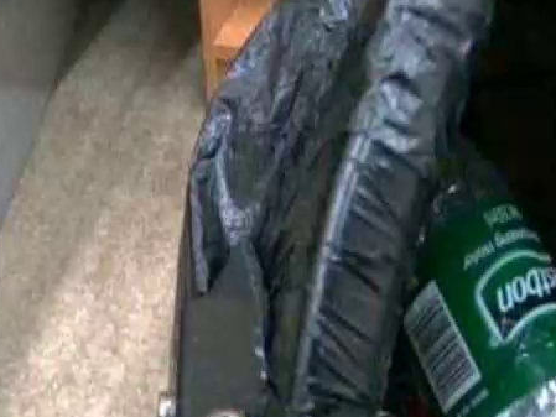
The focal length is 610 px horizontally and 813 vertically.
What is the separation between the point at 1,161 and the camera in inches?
22.59

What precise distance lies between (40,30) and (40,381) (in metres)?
0.350

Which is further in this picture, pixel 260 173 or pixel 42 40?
pixel 42 40

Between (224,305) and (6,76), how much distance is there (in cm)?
53.6

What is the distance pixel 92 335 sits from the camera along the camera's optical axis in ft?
1.622

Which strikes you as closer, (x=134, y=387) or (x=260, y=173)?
(x=260, y=173)

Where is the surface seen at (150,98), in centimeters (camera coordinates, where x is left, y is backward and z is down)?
(15.8, -73.9, -10.0)

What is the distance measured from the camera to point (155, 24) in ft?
2.832

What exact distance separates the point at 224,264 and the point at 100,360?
0.377 m

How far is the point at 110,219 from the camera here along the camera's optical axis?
1.952 ft

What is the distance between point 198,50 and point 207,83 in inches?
5.38

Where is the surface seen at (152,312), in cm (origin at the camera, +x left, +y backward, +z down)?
(11.0, -51.5, 6.8)

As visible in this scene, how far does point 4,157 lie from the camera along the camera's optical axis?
0.579 meters

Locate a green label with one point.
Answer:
(502,319)

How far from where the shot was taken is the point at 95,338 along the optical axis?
0.493 metres

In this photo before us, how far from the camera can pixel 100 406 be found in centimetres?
44.8

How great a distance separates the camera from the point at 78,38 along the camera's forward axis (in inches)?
32.96

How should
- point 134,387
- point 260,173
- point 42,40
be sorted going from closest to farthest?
point 260,173
point 134,387
point 42,40
